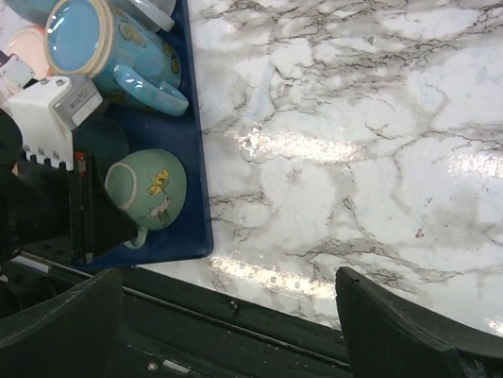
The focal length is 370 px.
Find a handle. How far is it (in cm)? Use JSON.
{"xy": [163, 98], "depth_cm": 35.4}
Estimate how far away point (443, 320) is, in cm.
9.0
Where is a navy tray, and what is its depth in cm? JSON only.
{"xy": [187, 238], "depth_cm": 42.1}
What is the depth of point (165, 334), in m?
0.446
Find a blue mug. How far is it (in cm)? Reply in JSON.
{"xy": [92, 38], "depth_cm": 32.0}
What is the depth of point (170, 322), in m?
0.444
